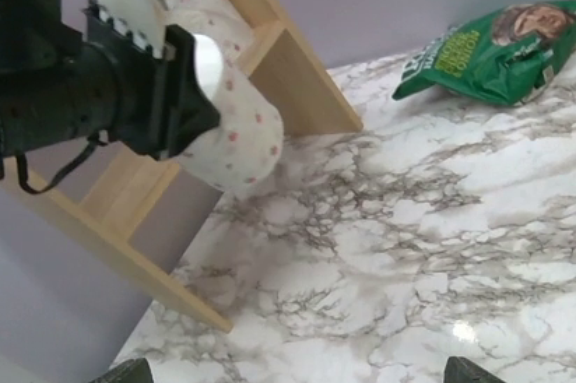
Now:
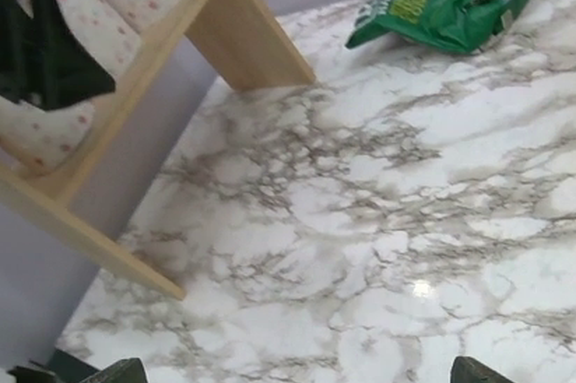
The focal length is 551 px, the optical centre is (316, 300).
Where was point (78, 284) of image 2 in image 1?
[131, 314]
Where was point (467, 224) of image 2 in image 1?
[506, 267]
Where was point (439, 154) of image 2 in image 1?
[480, 200]
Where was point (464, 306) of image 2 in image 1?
[502, 347]
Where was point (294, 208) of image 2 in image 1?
[338, 249]
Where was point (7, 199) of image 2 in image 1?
[74, 233]
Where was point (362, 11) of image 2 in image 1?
[409, 66]
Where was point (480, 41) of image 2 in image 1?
[521, 94]
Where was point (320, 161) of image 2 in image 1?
[365, 204]
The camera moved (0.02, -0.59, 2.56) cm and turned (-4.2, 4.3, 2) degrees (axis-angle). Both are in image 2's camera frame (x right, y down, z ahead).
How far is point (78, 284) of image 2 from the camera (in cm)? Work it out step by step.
Same point in image 1: (131, 314)
Lens distortion: small
Without the rotation = (131, 314) rotated by (4.2, -4.3, -2) degrees = (84, 281)
Parallax in x = 84 − 78 = 6 px, too small to triangulate
Estimated depth ≈ 93.6 cm
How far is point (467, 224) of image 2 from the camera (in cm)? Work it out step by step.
Same point in image 1: (506, 267)
Lens distortion: small
Without the rotation = (506, 267) rotated by (4.2, -4.3, -2) degrees = (460, 222)
Parallax in x = 460 − 467 = -7 px, too small to triangulate
Estimated depth ≈ 55.7 cm
